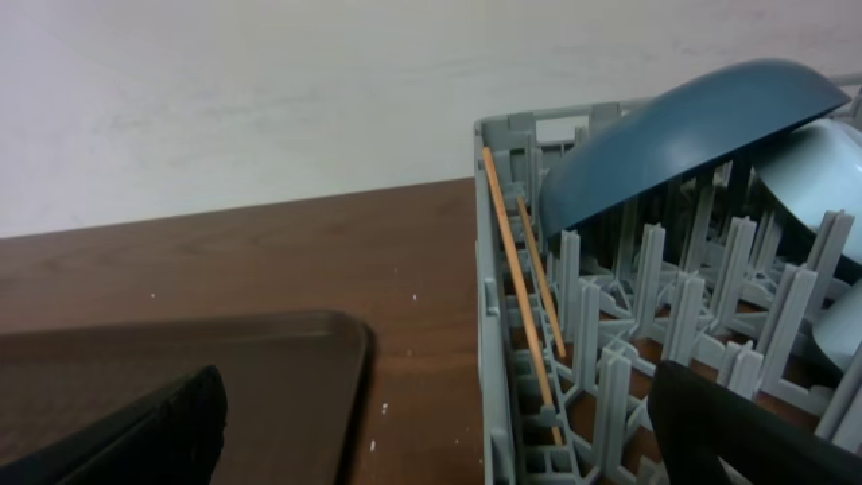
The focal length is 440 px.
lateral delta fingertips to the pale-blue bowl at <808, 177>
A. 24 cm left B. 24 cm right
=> B. 24 cm right
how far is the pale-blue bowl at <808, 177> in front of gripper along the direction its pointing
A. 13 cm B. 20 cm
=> B. 20 cm
